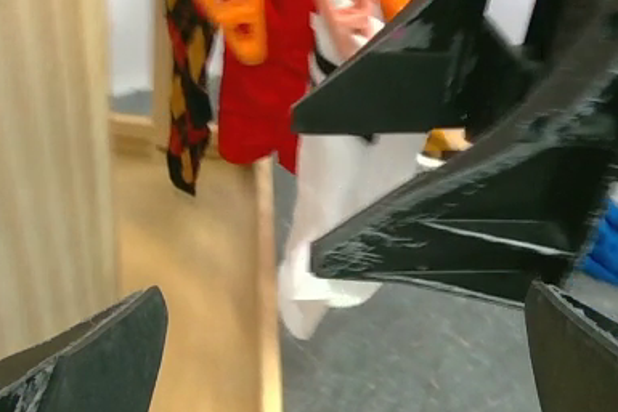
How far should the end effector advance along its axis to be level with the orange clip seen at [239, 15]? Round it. 14 inches along the approach axis.
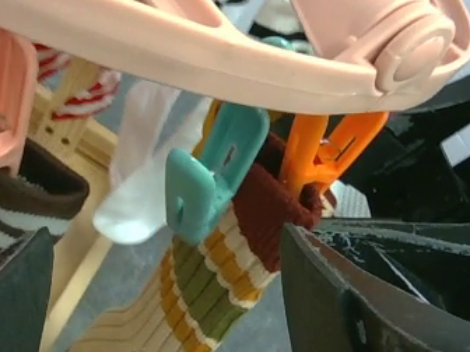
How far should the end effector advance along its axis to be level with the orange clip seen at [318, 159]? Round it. 2 inches along the approach axis.
